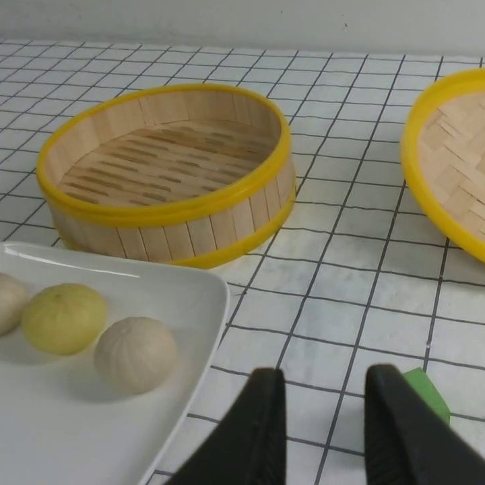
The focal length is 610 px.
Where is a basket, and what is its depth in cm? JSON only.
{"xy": [166, 176], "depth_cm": 57.6}
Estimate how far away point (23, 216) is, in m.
0.590
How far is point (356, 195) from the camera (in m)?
0.569
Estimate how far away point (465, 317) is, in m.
0.438
